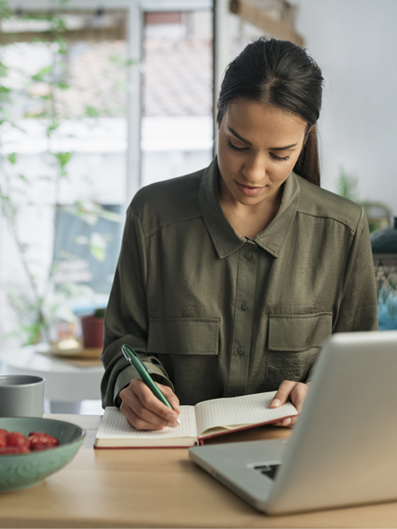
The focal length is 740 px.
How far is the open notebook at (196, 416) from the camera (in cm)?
111.5
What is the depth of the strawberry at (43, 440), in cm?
89.4
